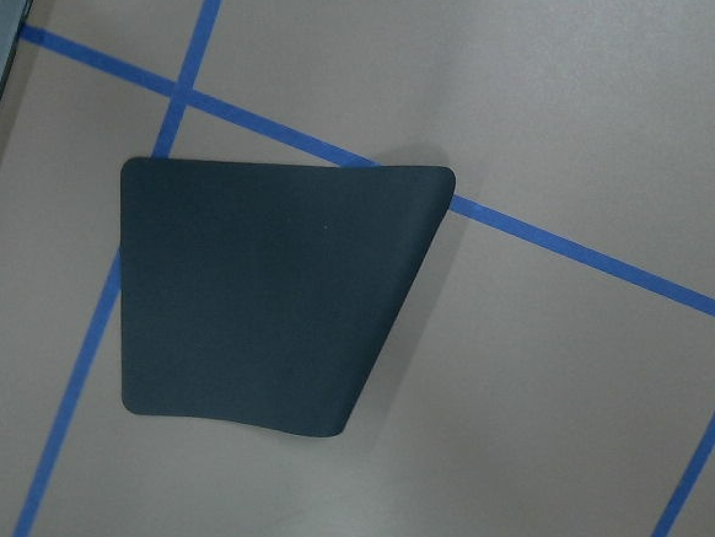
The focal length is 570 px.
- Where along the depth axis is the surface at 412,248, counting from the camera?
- ~33.8 centimetres
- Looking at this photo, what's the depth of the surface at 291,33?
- ~33.7 centimetres
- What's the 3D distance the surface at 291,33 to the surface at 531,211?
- ~18.0 centimetres
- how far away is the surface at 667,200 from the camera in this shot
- ~34.4 centimetres
